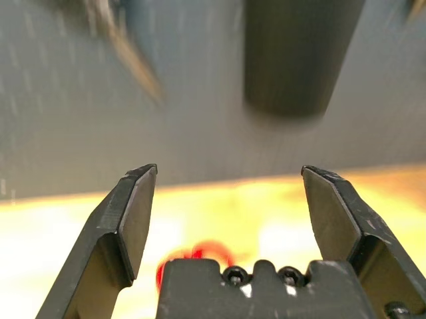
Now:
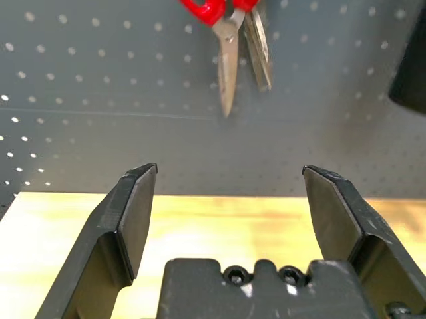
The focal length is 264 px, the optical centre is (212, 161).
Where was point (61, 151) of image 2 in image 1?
out of view
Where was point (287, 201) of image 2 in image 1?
[222, 195]
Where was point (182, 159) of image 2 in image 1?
[111, 171]
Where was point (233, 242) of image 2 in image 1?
[167, 240]
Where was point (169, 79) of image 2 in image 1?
[73, 107]
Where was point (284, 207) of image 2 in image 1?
[218, 201]
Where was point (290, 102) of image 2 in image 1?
[191, 112]
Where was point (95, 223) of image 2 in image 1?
on the gripper
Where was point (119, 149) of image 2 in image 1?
[50, 170]
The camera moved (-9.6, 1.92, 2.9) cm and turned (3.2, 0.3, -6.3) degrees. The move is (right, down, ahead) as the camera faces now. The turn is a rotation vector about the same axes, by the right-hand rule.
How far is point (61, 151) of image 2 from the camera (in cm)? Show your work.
In image 1: out of view, so can't triangulate
Depth ≈ 28.0 cm
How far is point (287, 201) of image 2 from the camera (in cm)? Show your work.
In image 1: (222, 195)
Lens distortion: small
Without the rotation = (222, 195) rotated by (-3.2, -0.3, 6.3) degrees = (216, 211)
Disparity in x = 216 - 287 = -71 px
Pixels from centre = 216 - 212 = 4 px
Depth = (focal length · move right - pixels from centre · move ahead) / disparity = (264 · (-9.6) - 4 · 2.9) / (-71) = (-2534.4 - 11.6) / (-71) = -2546 / (-71) = 35.9 cm
